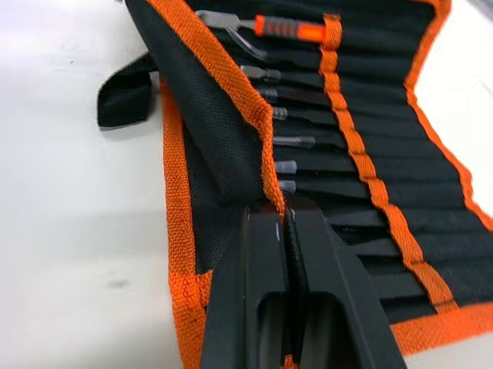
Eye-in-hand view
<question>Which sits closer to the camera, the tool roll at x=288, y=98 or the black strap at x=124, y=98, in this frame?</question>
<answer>the black strap</answer>
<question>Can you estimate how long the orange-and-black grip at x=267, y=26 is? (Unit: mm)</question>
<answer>about 41 mm</answer>
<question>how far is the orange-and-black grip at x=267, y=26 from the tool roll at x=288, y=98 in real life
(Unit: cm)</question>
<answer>about 5 cm</answer>
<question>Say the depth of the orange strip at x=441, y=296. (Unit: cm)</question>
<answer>about 12 cm</answer>
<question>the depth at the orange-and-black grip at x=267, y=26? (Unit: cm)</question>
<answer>about 17 cm</answer>
